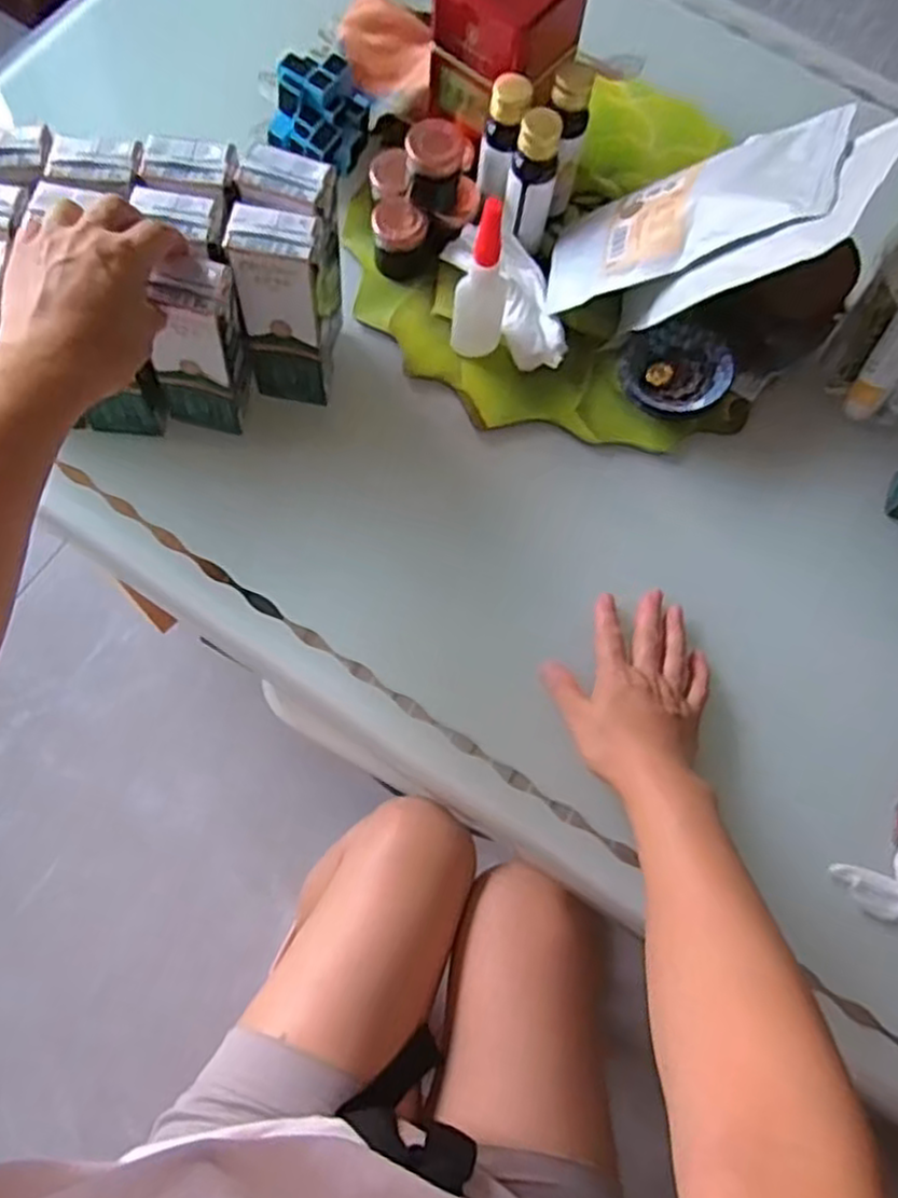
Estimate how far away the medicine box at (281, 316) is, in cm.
52.4
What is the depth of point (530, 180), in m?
0.545
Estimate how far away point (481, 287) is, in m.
0.526
